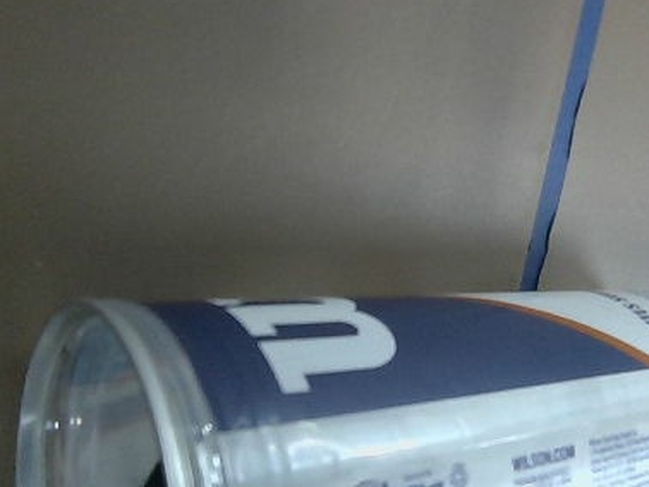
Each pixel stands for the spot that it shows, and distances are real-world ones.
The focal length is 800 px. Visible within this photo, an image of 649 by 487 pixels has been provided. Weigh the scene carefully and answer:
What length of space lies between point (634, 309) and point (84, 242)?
0.466 feet

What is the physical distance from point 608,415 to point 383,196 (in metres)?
0.084

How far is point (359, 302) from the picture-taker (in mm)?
164

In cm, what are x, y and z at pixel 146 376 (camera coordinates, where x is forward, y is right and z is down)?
(12.2, -2.7, 2.0)

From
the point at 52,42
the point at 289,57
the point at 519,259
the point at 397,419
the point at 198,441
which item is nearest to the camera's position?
the point at 198,441

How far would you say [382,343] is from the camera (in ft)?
0.492

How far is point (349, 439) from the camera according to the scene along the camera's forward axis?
0.431ft

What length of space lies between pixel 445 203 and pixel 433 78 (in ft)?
0.121

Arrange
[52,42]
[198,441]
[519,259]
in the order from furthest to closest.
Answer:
[519,259]
[52,42]
[198,441]

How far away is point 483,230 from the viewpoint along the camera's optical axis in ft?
0.810

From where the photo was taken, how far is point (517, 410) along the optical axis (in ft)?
0.518

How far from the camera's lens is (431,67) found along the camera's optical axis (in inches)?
8.67

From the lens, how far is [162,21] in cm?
17.4

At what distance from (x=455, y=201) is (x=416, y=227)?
0.016 metres

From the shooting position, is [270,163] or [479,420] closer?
[479,420]

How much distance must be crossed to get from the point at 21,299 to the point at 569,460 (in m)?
0.119

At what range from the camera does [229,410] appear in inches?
4.79

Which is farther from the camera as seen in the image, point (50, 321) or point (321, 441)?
point (50, 321)

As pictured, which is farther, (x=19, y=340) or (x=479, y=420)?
(x=19, y=340)

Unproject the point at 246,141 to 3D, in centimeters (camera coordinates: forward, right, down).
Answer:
(19.2, -1.8, -2.4)

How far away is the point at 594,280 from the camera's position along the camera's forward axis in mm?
288

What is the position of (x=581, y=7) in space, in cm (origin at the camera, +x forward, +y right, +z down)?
(25.0, 8.1, -7.4)
